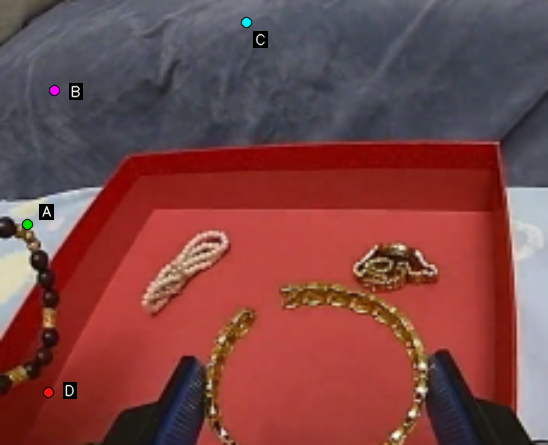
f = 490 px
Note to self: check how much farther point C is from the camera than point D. Point C is farther by 45.0cm.
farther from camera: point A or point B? Probably point B.
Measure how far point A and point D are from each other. Looks like 18.0cm.
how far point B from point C That's roughly 41.2cm.
